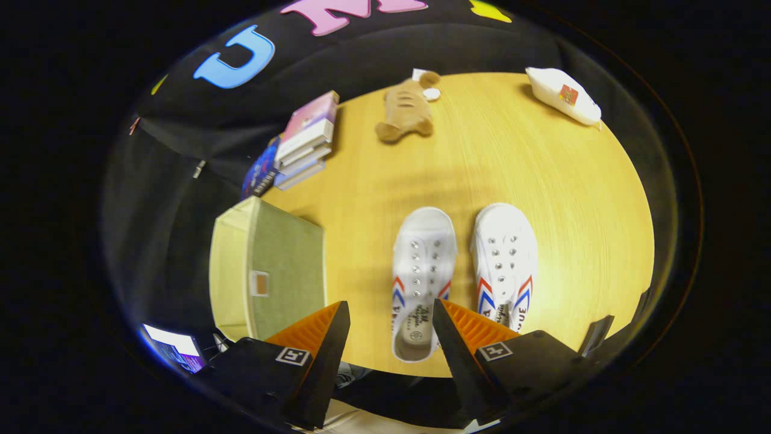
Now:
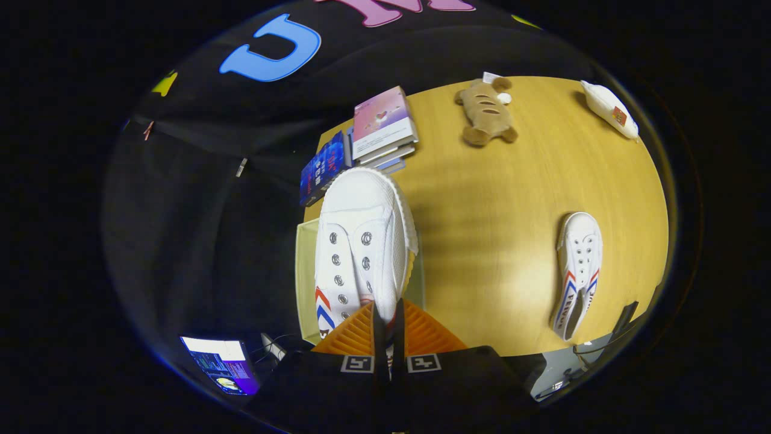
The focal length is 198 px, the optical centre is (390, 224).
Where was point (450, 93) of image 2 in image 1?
[386, 95]
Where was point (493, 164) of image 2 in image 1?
[404, 159]
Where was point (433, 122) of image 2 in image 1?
[359, 123]
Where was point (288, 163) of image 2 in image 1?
[241, 167]
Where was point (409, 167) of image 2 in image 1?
[328, 168]
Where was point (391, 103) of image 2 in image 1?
[320, 107]
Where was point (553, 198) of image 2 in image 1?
[469, 192]
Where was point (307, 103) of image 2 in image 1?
[260, 109]
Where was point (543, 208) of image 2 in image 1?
[455, 203]
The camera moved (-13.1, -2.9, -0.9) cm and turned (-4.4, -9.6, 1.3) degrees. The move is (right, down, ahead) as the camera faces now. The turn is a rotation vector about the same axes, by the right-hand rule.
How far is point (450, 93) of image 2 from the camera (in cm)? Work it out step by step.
In image 1: (386, 95)
Lens distortion: too large to triangulate
Depth ≈ 45.7 cm
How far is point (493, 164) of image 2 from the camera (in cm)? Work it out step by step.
In image 1: (404, 159)
Lens distortion: too large to triangulate
Depth ≈ 35.7 cm
